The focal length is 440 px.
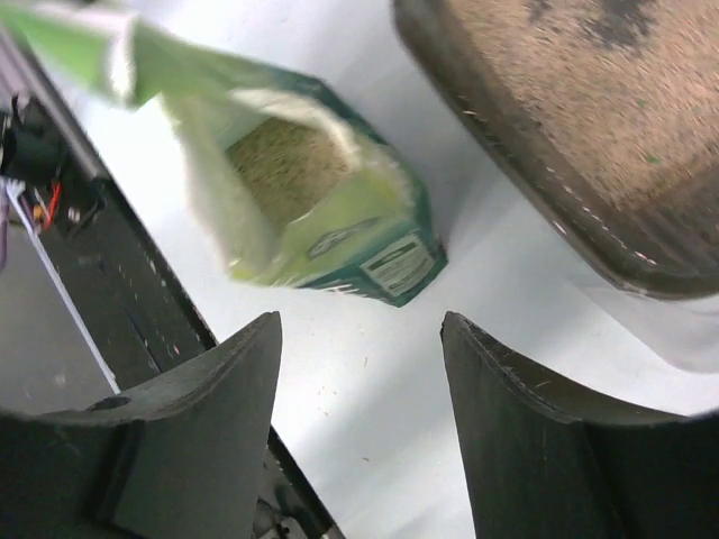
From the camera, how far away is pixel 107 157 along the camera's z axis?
54.0cm

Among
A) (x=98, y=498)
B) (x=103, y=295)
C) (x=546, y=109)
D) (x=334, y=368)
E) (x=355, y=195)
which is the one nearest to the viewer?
(x=98, y=498)

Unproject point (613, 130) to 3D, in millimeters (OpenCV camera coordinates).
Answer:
(201, -114, 350)

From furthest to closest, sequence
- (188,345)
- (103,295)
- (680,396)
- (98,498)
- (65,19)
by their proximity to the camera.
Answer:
(103,295) > (188,345) > (680,396) > (65,19) > (98,498)

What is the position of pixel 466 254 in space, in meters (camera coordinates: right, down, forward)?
(0.091, -0.016, 0.392)

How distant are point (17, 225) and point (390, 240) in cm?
56.6

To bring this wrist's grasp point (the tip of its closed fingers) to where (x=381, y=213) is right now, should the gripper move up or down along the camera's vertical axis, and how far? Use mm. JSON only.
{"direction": "up", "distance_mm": 47}

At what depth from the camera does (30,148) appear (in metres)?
0.507

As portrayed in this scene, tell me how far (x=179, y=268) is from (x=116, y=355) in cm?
12.7

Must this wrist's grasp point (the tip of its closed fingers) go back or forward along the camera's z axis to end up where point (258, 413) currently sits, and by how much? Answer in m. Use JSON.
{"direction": "back", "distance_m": 0.031}

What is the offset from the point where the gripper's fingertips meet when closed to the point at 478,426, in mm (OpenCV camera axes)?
(28, 20, -45)

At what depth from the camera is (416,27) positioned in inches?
13.72

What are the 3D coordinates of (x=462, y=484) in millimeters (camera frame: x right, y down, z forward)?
(84, 183, 376)

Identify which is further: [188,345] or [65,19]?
[188,345]

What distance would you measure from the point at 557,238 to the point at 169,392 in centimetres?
35.3

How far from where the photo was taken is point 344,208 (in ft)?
0.681

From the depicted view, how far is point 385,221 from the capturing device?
24.1cm

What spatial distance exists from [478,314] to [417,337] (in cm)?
5.8

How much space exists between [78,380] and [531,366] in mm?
577

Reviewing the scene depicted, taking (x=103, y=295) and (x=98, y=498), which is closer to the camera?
(x=98, y=498)

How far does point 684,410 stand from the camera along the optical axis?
33.0 cm

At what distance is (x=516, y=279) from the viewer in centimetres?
37.7

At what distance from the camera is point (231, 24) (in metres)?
0.496

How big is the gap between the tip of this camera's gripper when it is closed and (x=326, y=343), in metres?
0.286

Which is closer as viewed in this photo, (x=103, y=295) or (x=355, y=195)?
(x=355, y=195)

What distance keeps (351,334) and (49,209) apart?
1.411 feet

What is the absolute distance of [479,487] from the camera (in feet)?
0.343
